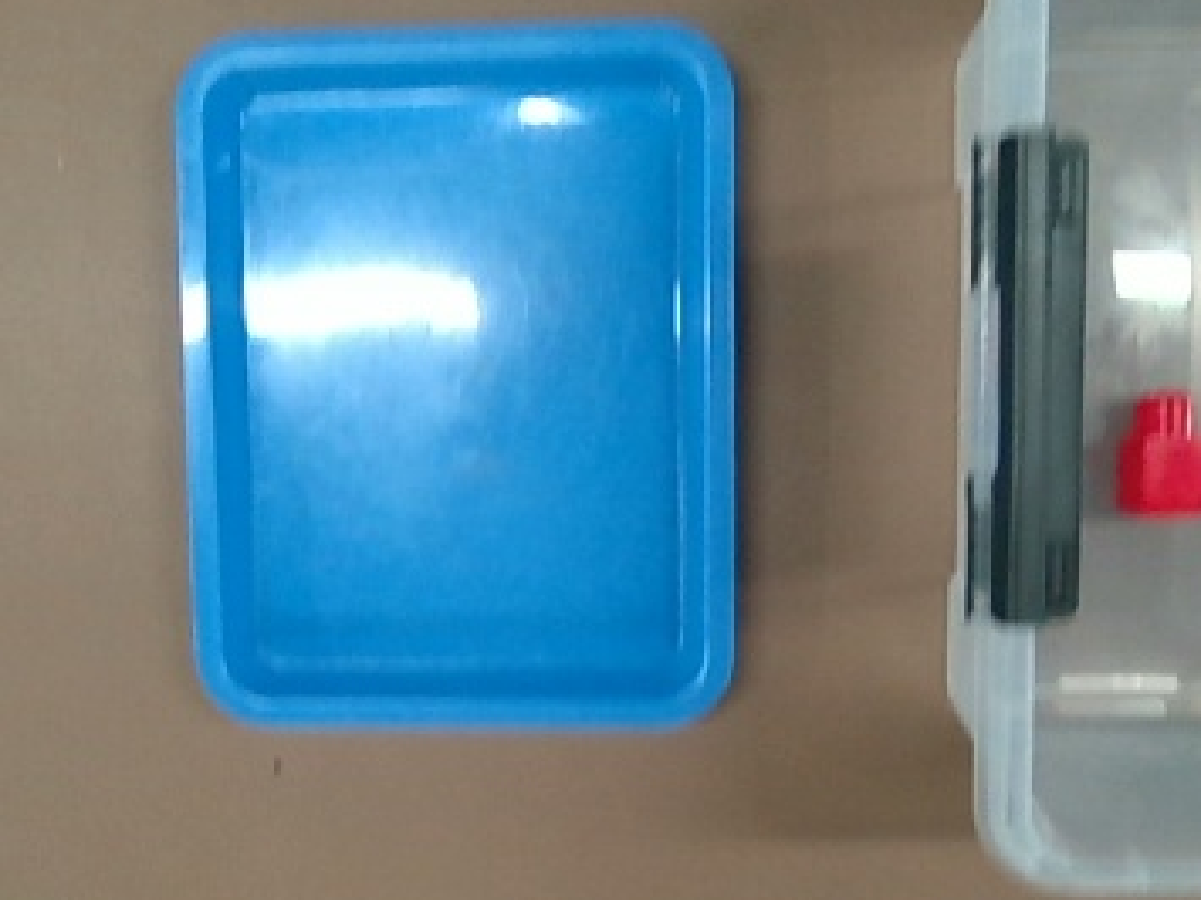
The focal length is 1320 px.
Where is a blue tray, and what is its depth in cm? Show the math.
Pixel: (461, 231)
Opposite edges: (455, 28), (455, 722)
Size in the image = 722 - 28 = 694 px
Physical size ≈ 33.0 cm
Distance = focal length * physical size / size in the image = 1320 * 33.0 / 694 = 62.8 cm
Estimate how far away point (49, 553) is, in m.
0.672
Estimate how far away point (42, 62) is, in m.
0.646
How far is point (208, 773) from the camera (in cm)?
68.0
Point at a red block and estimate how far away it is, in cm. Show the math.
Pixel: (1162, 451)
Opposite edges: (1163, 394), (1163, 519)
Size in the image = 519 - 394 = 125 px
Physical size ≈ 5.9 cm
Distance = focal length * physical size / size in the image = 1320 * 5.9 / 125 = 62.3 cm
